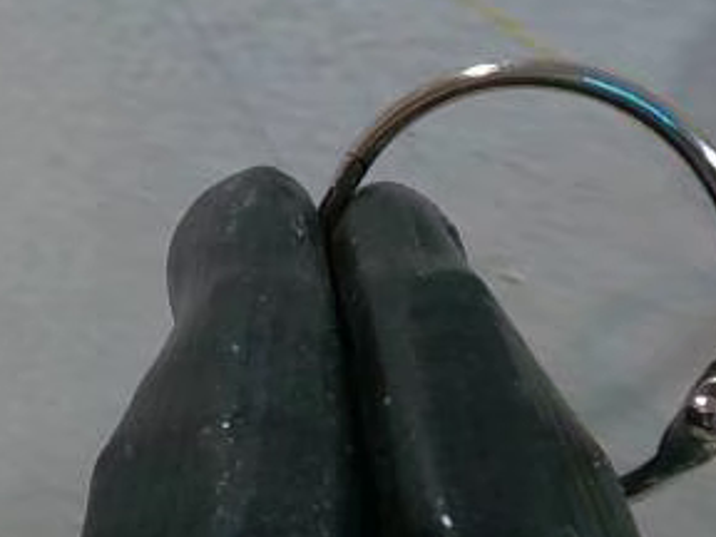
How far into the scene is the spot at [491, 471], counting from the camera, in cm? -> about 6.3 centimeters
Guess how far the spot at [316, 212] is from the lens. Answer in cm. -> about 10.6 centimeters
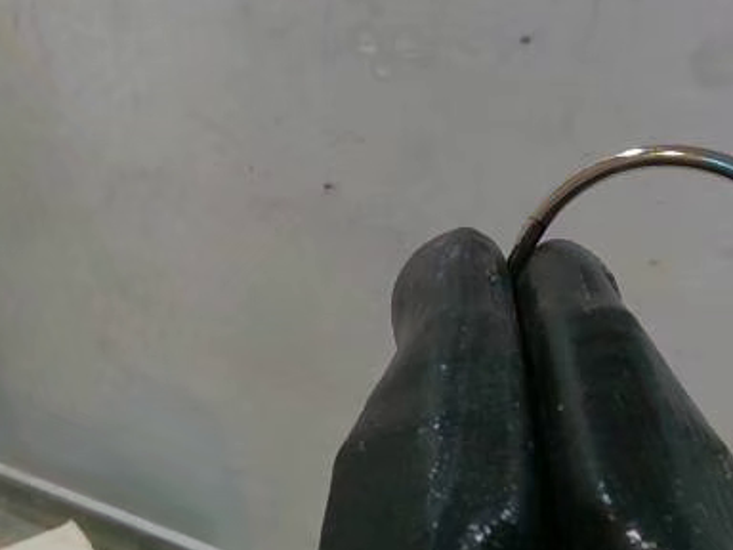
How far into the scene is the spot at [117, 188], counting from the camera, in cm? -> about 92.6 centimeters
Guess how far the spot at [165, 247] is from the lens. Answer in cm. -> about 92.5 centimeters
